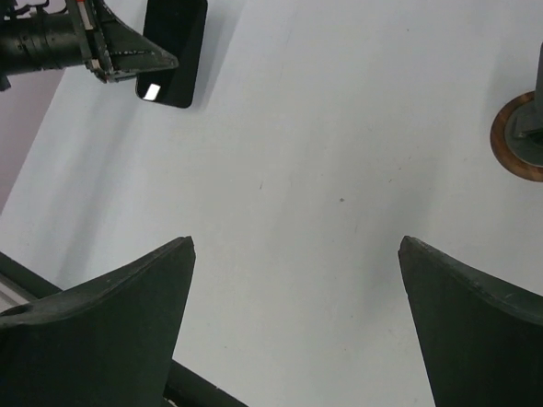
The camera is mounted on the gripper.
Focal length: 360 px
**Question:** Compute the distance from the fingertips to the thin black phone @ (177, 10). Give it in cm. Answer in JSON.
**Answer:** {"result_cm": 43.3}

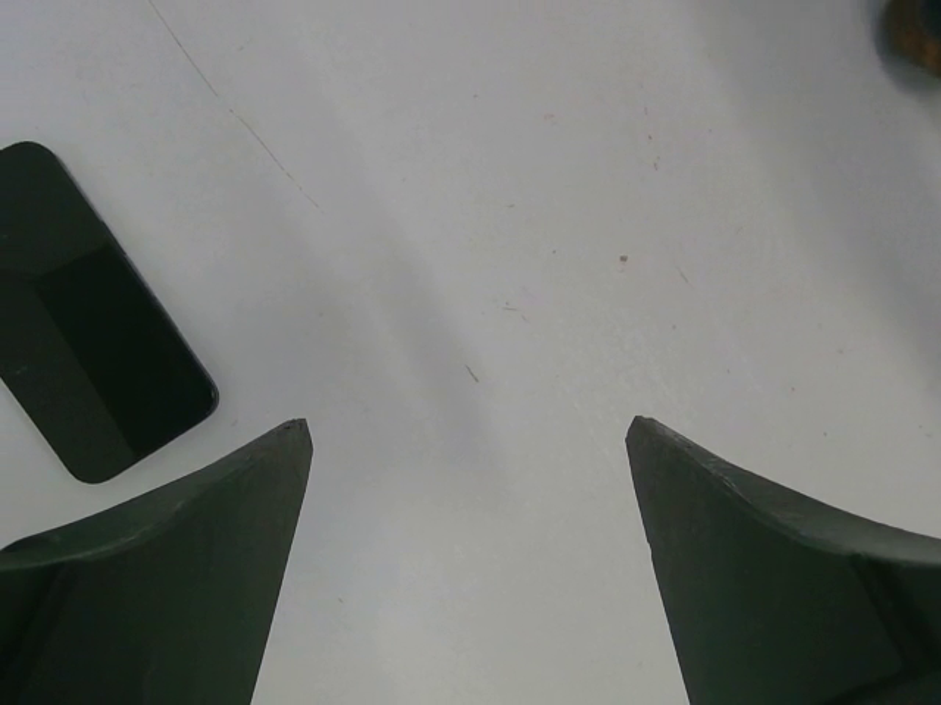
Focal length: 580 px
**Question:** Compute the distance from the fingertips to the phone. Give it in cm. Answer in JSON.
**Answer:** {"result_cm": 19.8}

